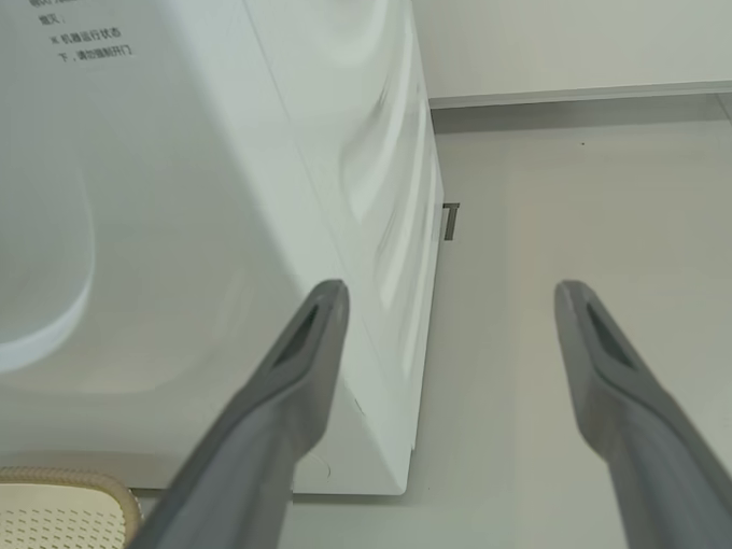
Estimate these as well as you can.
Question: Work out whether the spot at <303, 235> or the spot at <102, 467> is the more distant one. Tell me briefly.
Answer: That would be the spot at <102, 467>.

Question: Work out whether the spot at <470, 0> or the spot at <173, 312> is the more distant one. Tell me briefly.
Answer: That would be the spot at <470, 0>.

Question: Work out whether the spot at <404, 498> or the spot at <238, 547> is the more distant one. Tell me briefly.
Answer: That would be the spot at <404, 498>.

